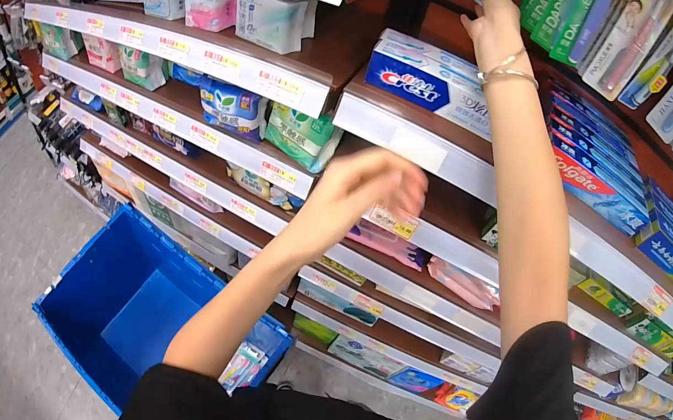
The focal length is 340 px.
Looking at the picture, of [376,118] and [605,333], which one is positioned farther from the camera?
[605,333]

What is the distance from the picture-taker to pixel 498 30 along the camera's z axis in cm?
26.9

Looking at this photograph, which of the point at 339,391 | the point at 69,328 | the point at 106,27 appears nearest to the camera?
the point at 106,27

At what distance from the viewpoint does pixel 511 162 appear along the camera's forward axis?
278 mm

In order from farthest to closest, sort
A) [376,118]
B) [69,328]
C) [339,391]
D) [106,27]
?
[339,391] > [69,328] > [106,27] > [376,118]

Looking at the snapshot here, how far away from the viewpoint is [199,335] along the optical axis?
1.038 feet

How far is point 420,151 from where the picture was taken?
37.7cm

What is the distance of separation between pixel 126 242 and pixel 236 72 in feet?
2.454

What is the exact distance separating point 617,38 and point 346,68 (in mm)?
337

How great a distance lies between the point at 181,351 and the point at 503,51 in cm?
45.1

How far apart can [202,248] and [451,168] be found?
34.48 inches

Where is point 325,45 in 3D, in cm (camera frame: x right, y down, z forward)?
(-1.4, -23.3, 44.2)

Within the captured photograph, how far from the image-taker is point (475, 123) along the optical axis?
37.8cm

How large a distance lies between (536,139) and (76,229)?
193.0 cm

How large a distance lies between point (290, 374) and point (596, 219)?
1.288 metres

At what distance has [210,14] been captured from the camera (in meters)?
0.391

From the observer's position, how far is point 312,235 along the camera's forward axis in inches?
10.53

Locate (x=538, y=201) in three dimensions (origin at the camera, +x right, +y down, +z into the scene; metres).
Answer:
(0.177, -0.009, 0.260)

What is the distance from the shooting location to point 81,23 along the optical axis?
0.436 m

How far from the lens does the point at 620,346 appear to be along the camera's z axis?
46.3 centimetres

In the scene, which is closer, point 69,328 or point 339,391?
point 69,328

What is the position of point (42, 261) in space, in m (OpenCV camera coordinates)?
(-1.540, 0.265, 1.276)

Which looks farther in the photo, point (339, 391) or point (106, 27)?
point (339, 391)
